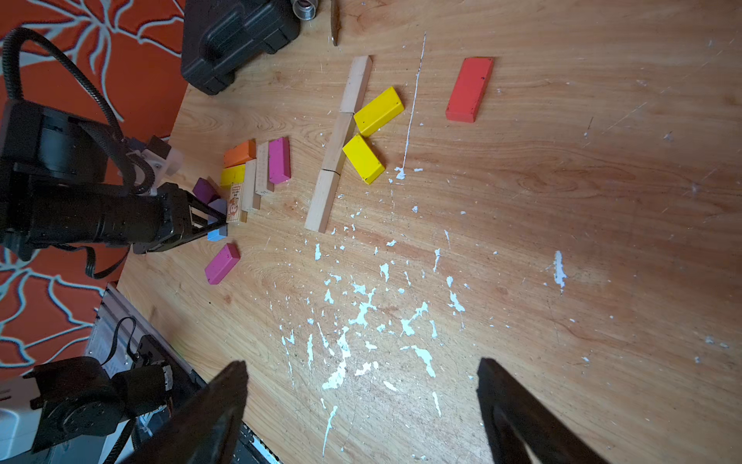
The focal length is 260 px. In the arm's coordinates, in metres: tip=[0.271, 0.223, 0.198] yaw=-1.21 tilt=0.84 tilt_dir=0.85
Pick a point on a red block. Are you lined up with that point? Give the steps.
Red block: pixel (475, 73)
Spot straight below the gripper: (451, 327)
Error right in the picture ≈ 0.044 m
Error up in the picture ≈ 0.242 m
Picture right, in the arm's axes = (cos(yaw), sin(yaw)) = (cos(-1.21), sin(-1.21)) = (0.353, -0.936)
Picture up, in the arm's axes = (-sin(yaw), cos(yaw)) = (0.936, 0.353)
Move = error right × picture right + error up × picture up = 0.044 × (0.353, -0.936) + 0.242 × (0.936, 0.353) = (0.242, 0.044) m
New position = tip + move = (0.271, 0.223) + (0.242, 0.044) = (0.513, 0.267) m
Distance to move = √(0.242² + 0.044²) = 0.246 m
Lined up (within 0.02 m)? 0.246 ≥ 0.02, so no
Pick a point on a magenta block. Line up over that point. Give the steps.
Magenta block: pixel (225, 260)
Spot straight below the gripper: (451, 327)
Error right in the picture ≈ -0.327 m
Error up in the picture ≈ 0.075 m
Picture right, in the arm's axes = (cos(yaw), sin(yaw)) = (cos(-1.21), sin(-1.21)) = (0.353, -0.936)
Picture up, in the arm's axes = (-sin(yaw), cos(yaw)) = (0.936, 0.353)
Move = error right × picture right + error up × picture up = -0.327 × (0.353, -0.936) + 0.075 × (0.936, 0.353) = (-0.045, 0.333) m
New position = tip + move = (0.271, 0.223) + (-0.045, 0.333) = (0.226, 0.556) m
Distance to move = √((-0.045)² + 0.333²) = 0.336 m
Lined up before the move (within 0.02 m)? 0.336 ≥ 0.02, so no
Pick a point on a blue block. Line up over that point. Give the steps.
Blue block: pixel (217, 234)
Spot straight below the gripper: (451, 327)
Error right in the picture ≈ -0.360 m
Error up in the picture ≈ 0.117 m
Picture right, in the arm's axes = (cos(yaw), sin(yaw)) = (cos(-1.21), sin(-1.21)) = (0.353, -0.936)
Picture up, in the arm's axes = (-sin(yaw), cos(yaw)) = (0.936, 0.353)
Move = error right × picture right + error up × picture up = -0.360 × (0.353, -0.936) + 0.117 × (0.936, 0.353) = (-0.018, 0.378) m
New position = tip + move = (0.271, 0.223) + (-0.018, 0.378) = (0.253, 0.601) m
Distance to move = √((-0.018)² + 0.378²) = 0.378 m
Lined up before the move (within 0.02 m)? 0.378 ≥ 0.02, so no
